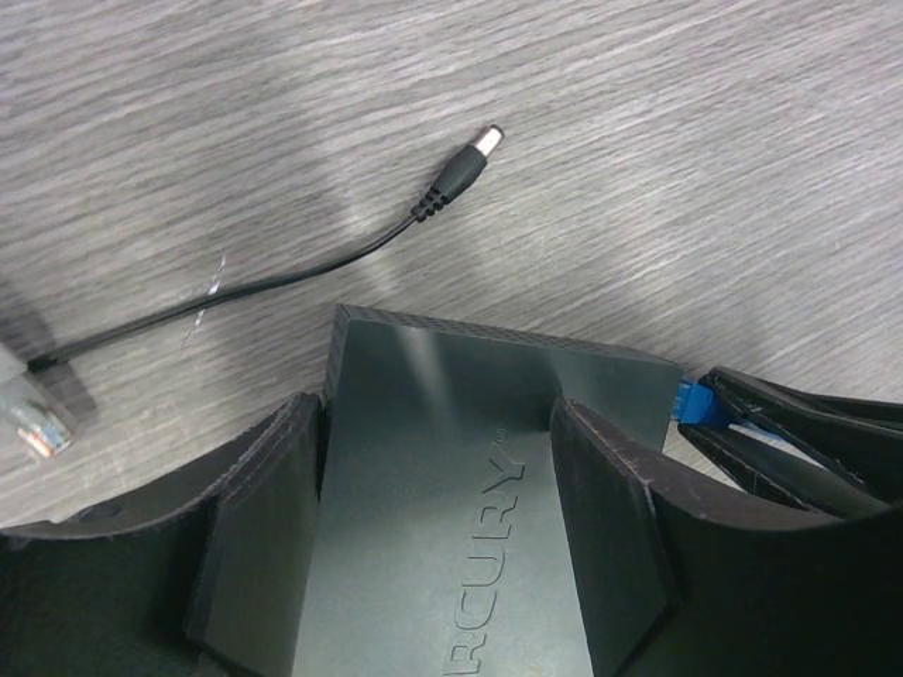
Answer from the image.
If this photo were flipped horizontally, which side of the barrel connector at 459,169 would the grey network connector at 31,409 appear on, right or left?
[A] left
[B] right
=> B
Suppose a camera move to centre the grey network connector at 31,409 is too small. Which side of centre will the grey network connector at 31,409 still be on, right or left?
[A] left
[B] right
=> A
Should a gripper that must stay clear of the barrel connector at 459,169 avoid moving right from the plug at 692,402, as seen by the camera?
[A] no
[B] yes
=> A
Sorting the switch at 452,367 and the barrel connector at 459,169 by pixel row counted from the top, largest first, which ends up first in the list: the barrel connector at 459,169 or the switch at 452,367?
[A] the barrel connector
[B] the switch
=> B
